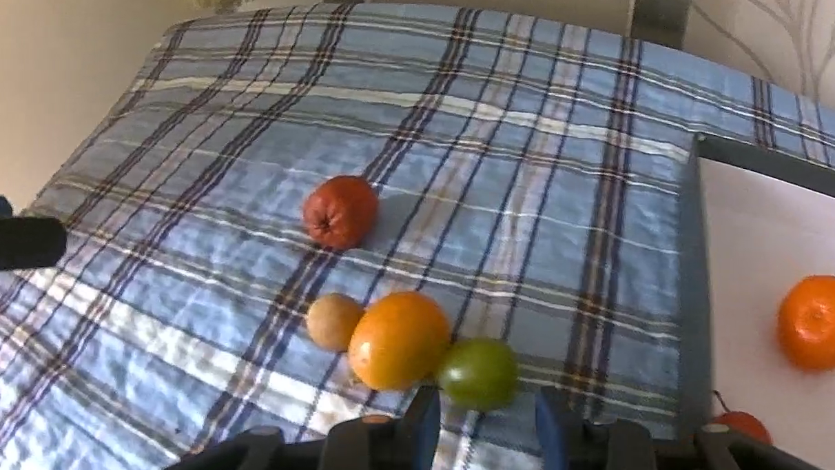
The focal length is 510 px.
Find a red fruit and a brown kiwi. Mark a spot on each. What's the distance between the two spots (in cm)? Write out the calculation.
Red fruit: at (342, 209), depth ≈ 21.9 cm
Brown kiwi: at (334, 314), depth ≈ 18.6 cm
Offset across the image ≈ 4.4 cm
Depth offset = 21.9 - 18.6 = 3.3 cm
Distance = sqrt(offset across the image^2 + depth offset^2) = sqrt(4.4^2 + 3.3^2) = 5.5 cm
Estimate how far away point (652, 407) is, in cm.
17.9
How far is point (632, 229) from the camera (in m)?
0.247
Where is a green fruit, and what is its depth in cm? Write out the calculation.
Position in the image: (476, 373)
Opposite edges: (437, 374), (517, 374)
Size in pixels = 517 - 437 = 80 px
Physical size ≈ 2.7 cm
Distance = focal length * physical size / size in pixels = 510 * 2.7 / 80 = 17.2 cm
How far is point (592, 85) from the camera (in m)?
0.337
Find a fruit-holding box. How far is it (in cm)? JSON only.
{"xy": [767, 221], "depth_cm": 23.8}
